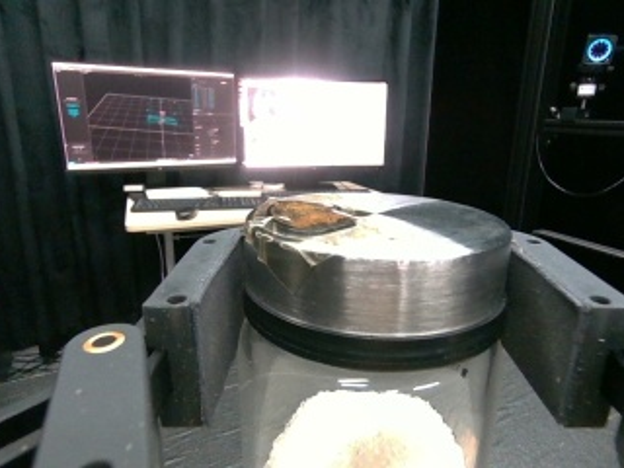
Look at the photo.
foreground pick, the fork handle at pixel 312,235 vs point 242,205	fork handle not found
Euclidean point 277,121–point 73,22 (metres)	0.90
true distance the metal-lidded jar at pixel 375,293 to point 582,332 (metres)	0.03
point 176,182 depth (metres)	1.91
